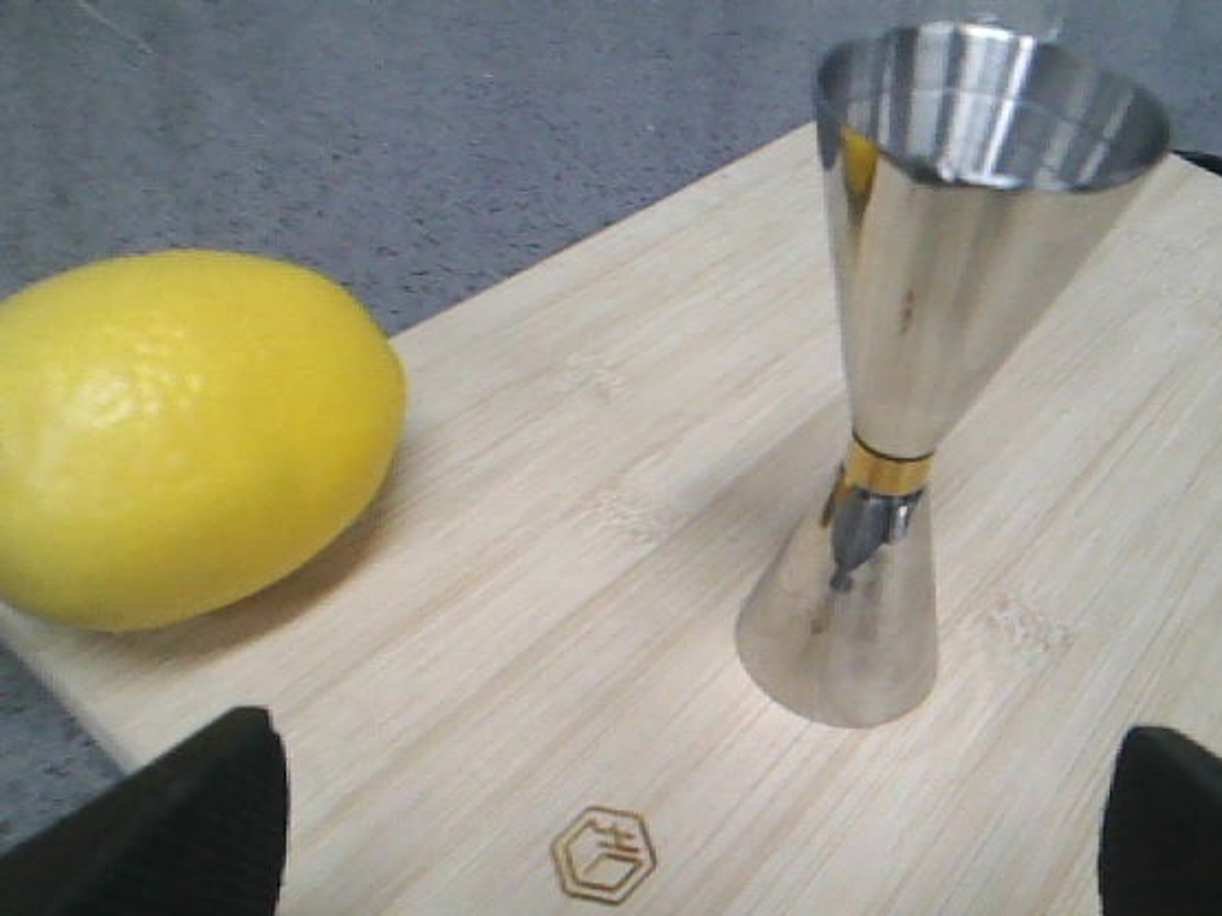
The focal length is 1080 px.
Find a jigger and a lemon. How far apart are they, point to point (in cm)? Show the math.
Jigger: pixel (985, 153), depth ≈ 15.9 cm
Lemon: pixel (203, 401), depth ≈ 17.2 cm
Difference in the image plane ≈ 12.5 cm
Depth difference = 17.2 - 15.9 = 1.3 cm
Distance = √(difference in the image plane² + depth difference²) = √(12.5² + 1.3²) = 12.6 cm
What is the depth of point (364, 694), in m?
0.198
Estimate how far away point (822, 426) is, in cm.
26.9
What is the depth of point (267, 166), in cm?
37.0
